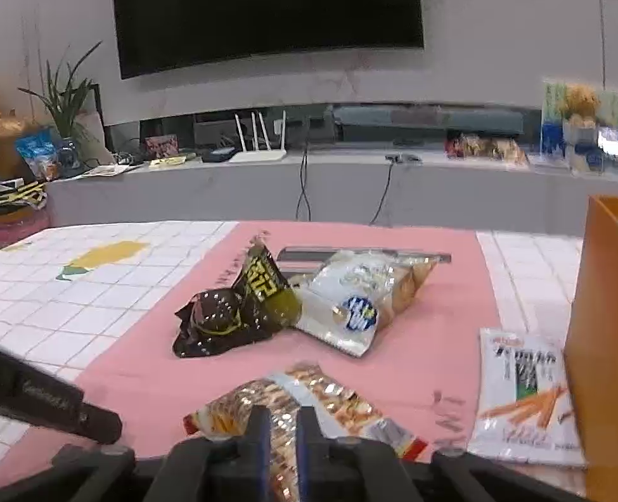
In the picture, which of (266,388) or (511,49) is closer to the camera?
(266,388)

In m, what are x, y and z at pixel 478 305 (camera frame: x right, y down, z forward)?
(0.135, 0.040, 0.359)

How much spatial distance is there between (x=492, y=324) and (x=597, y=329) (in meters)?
0.12

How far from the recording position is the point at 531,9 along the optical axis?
4.559ft

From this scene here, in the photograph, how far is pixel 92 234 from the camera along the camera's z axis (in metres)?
0.62

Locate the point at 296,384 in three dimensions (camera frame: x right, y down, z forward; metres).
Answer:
(-0.006, 0.061, 0.211)

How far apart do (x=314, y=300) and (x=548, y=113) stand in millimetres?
1538

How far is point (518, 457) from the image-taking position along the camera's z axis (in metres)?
0.20

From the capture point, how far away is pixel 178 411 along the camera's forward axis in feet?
0.85

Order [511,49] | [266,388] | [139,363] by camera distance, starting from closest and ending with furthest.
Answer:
[266,388]
[139,363]
[511,49]

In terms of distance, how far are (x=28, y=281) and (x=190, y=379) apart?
1.031 ft

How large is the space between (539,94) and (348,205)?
81.6 cm

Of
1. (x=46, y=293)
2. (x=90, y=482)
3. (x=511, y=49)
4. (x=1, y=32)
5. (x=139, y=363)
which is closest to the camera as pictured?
(x=90, y=482)

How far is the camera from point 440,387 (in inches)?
10.50

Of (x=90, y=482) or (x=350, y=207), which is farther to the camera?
(x=350, y=207)

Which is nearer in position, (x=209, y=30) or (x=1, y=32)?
(x=209, y=30)

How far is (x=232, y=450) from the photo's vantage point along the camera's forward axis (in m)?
0.09

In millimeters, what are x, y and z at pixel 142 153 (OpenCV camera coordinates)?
(-717, -441, 1966)

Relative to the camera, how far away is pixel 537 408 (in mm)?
226

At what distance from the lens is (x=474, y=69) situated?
1.53 m

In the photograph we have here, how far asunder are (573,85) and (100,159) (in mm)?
1891

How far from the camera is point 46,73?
1895mm

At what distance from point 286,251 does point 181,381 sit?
22.7 centimetres
